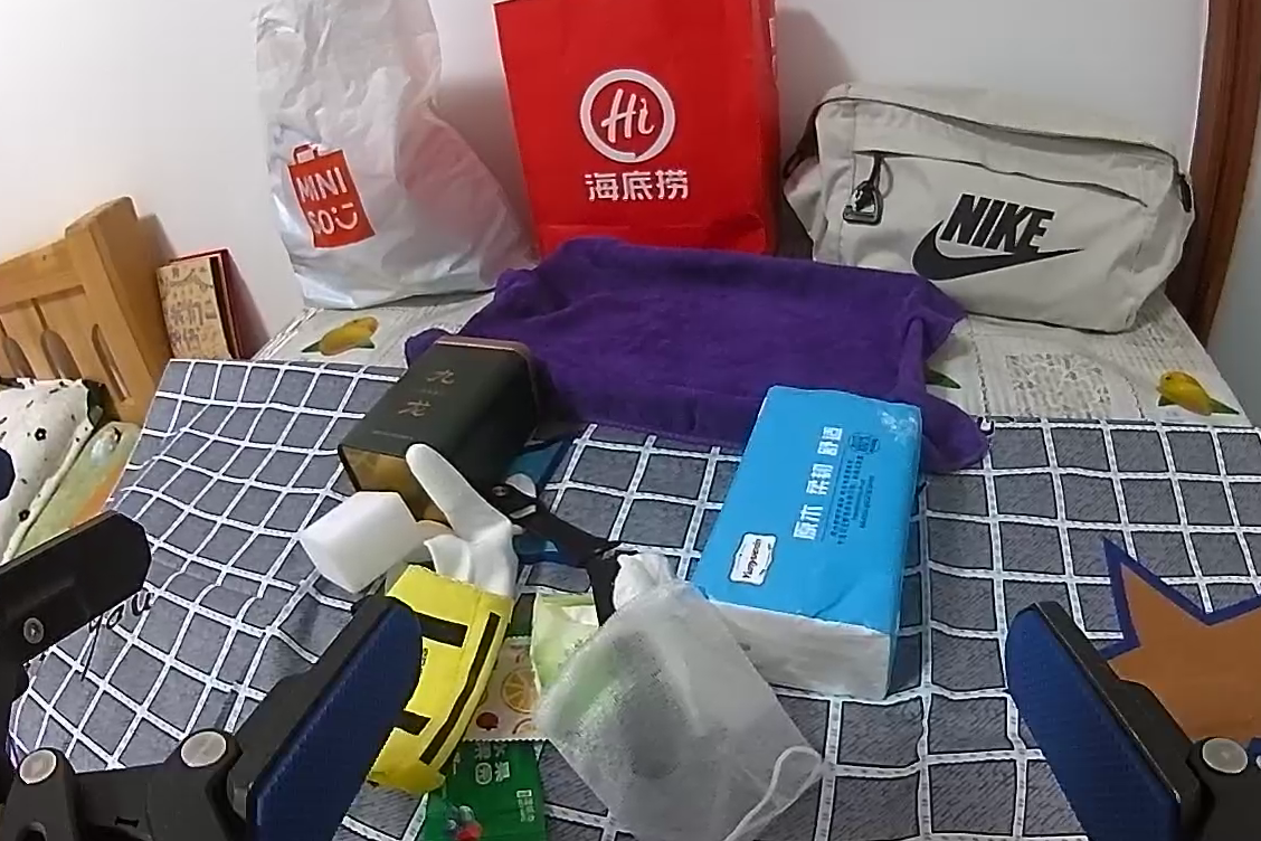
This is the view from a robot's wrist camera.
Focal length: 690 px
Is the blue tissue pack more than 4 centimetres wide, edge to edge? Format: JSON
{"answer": true}

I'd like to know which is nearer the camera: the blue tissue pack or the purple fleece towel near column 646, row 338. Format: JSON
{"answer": "blue tissue pack"}

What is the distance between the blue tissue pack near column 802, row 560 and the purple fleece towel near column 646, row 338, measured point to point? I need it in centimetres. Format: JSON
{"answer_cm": 29.6}

